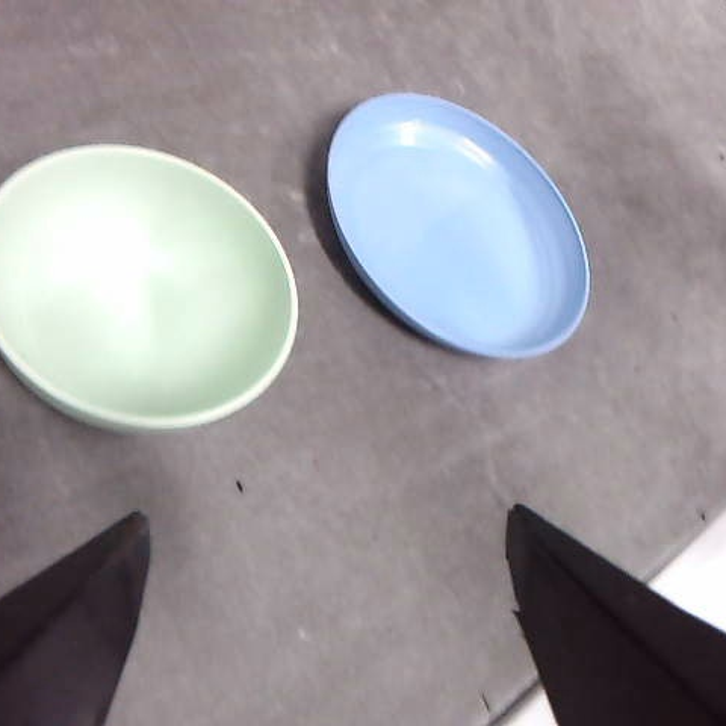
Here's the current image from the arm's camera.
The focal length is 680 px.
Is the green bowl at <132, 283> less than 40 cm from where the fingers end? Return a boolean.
True
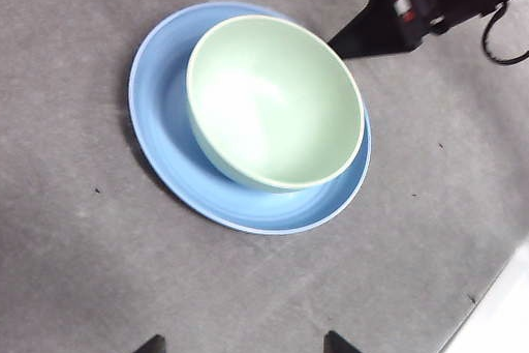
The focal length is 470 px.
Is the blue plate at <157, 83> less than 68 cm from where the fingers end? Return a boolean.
True
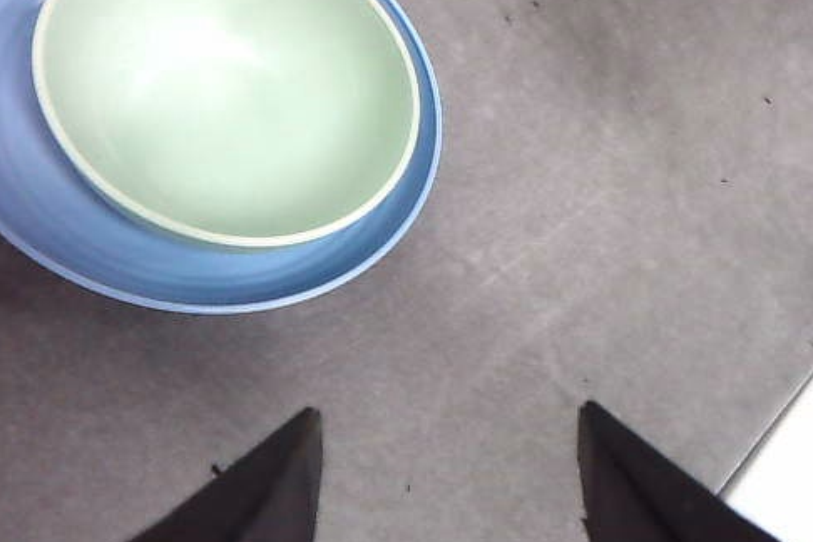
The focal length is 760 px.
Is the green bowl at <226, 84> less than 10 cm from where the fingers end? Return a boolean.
False
